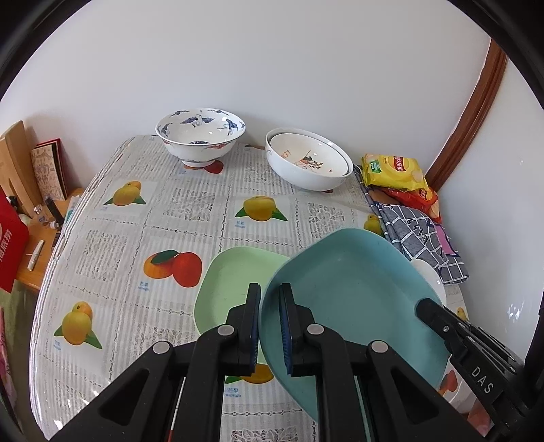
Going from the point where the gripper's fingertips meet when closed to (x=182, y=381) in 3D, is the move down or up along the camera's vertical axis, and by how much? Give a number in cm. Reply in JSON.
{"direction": "down", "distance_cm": 2.2}

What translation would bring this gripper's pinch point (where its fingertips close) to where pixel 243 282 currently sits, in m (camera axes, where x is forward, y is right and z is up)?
(0.132, -0.032, -0.024)

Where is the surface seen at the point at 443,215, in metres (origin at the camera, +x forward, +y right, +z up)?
(0.548, 0.620, 0.076)

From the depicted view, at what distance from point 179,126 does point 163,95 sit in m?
0.110

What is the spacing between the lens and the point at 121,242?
256 millimetres

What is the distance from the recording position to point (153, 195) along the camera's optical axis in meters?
0.320

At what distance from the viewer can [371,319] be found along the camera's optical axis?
0.452ft

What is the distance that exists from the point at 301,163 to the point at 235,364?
17.90 inches

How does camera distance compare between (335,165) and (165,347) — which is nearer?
(165,347)

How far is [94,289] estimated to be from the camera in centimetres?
20.3

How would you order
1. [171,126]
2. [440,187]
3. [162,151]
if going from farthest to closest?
[440,187]
[162,151]
[171,126]

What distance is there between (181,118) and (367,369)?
499 mm

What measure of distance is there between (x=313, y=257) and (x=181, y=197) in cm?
27.5

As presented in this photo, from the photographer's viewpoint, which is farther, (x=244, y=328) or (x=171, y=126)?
(x=171, y=126)

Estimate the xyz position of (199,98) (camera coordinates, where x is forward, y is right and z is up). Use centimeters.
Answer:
(38.9, -16.1, 32.1)

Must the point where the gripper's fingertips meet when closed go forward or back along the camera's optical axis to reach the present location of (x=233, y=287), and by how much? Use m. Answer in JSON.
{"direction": "forward", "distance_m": 0.124}

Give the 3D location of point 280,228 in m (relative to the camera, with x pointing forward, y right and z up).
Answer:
(0.342, 0.020, 0.012)

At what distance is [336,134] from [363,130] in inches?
3.29

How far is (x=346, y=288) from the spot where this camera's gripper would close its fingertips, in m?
0.061

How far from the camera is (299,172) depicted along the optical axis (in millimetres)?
349

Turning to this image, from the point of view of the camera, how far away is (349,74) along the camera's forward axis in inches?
14.05

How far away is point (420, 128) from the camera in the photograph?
452 millimetres

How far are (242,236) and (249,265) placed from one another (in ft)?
0.193

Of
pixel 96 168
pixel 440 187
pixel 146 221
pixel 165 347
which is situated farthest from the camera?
pixel 440 187

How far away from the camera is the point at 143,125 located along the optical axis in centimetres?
41.1

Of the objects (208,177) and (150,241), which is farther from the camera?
(208,177)

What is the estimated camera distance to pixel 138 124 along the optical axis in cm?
40.5
